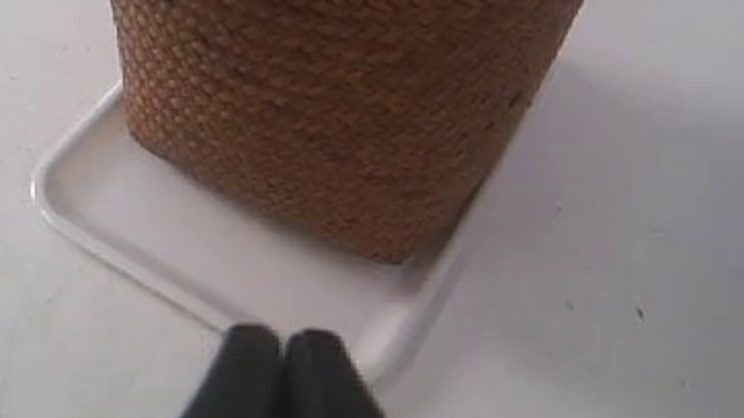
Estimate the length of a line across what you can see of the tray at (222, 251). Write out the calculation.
Physical size ≈ 21.0 cm
Opposite edges: (35, 173), (448, 294)
Size in the image = √((448 − 35)² + (294 − 173)²) = 430 px
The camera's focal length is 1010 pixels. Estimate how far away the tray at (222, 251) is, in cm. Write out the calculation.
Distance = focal length × physical size / size in the image = 1010 × 21.0 / 430 = 49.3 cm
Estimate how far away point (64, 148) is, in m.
0.515
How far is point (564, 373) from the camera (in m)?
0.455
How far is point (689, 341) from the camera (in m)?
0.471
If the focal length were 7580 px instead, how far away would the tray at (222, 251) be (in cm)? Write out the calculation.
Distance = focal length × physical size / size in the image = 7580 × 21.0 / 430 = 370.2 cm
